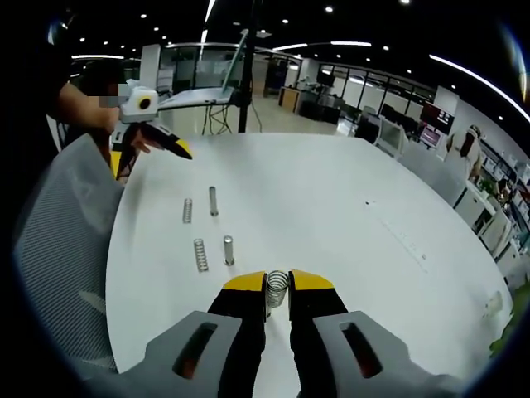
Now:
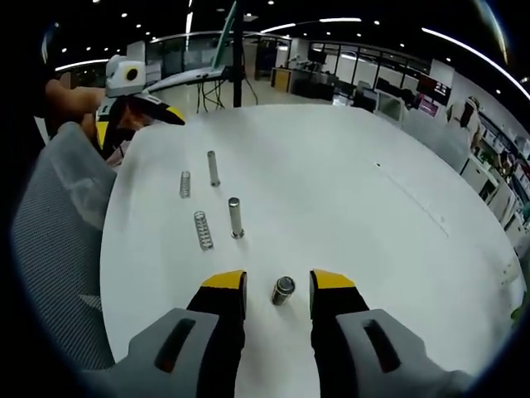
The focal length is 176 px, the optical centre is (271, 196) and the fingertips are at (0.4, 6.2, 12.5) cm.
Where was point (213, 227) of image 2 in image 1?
[209, 254]
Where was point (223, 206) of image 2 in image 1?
[219, 236]
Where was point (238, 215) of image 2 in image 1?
[230, 249]
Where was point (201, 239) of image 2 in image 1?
[198, 263]
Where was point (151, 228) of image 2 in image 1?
[156, 248]
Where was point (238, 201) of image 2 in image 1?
[231, 238]
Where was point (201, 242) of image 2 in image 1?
[199, 265]
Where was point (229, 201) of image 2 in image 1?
[224, 237]
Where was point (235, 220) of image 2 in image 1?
[228, 252]
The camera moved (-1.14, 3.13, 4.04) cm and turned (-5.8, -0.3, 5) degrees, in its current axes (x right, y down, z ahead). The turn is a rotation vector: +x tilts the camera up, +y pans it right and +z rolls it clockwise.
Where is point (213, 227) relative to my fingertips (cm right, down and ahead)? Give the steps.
Same point in image 1: (209, 254)
Lens distortion: too large to triangulate
Estimated depth ≈ 21.8 cm
Right of the camera ≈ -7.7 cm
Down from the camera ≈ 4.1 cm
From the fingertips = (right, down, depth) - fingertips = (-7.7, 4.1, 21.8) - (0.4, 6.2, 12.5) = (-8.1, -2.1, 9.3) cm
Between the fingers? no
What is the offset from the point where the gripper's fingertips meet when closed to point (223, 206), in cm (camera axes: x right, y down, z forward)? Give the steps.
Same point in image 1: (219, 236)
Lens distortion: too large to triangulate
Estimated depth ≈ 24.7 cm
Right of the camera ≈ -7.0 cm
Down from the camera ≈ 1.6 cm
From the fingertips = (right, down, depth) - fingertips = (-7.0, 1.6, 24.7) - (0.4, 6.2, 12.5) = (-7.4, -4.6, 12.2) cm
Between the fingers? no
